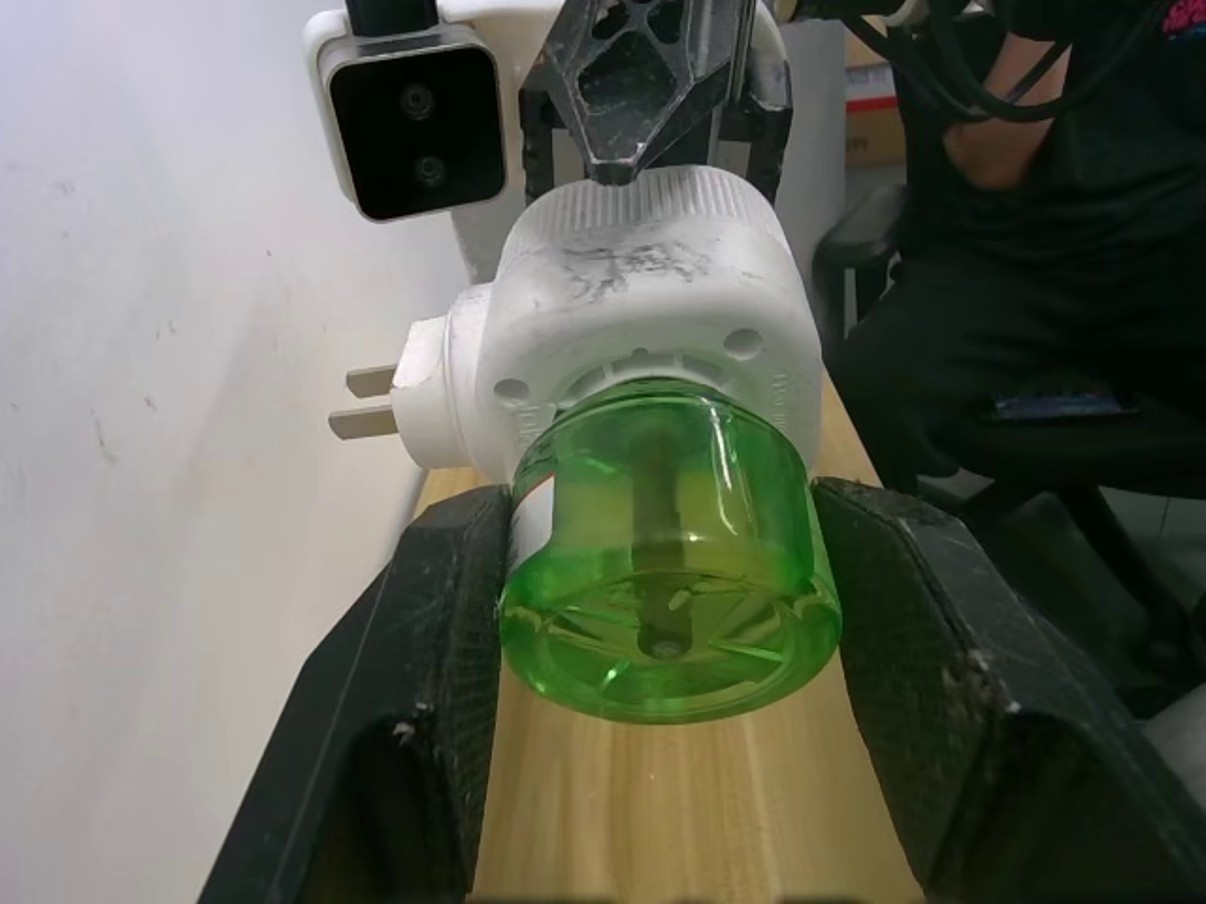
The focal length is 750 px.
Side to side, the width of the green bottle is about 1.4 inches.
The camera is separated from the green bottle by 3.0 inches.
